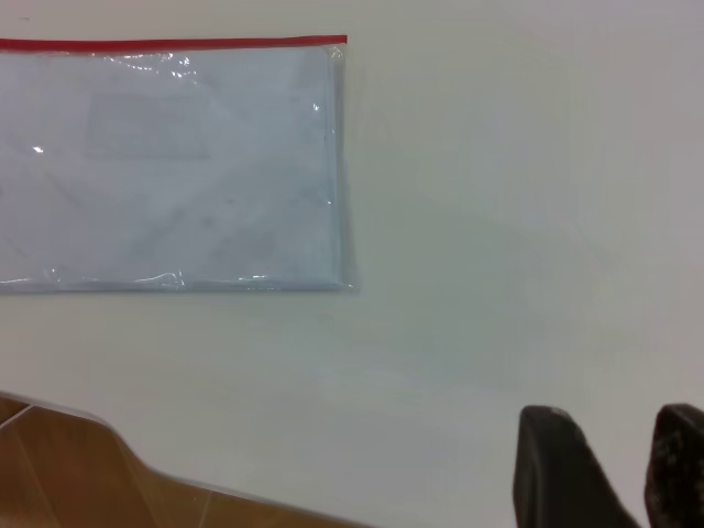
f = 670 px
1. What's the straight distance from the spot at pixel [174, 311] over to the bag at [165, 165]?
12.3 centimeters
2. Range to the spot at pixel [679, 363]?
49.8 centimeters
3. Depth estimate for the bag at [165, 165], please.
52.2 centimeters
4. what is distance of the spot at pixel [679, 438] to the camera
11.9 centimeters
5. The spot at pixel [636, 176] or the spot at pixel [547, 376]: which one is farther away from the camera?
the spot at pixel [636, 176]
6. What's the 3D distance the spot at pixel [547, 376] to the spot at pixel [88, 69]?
43.5 centimeters
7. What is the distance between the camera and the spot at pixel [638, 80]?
61.5 centimeters
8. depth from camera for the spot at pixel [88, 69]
55.4 centimeters
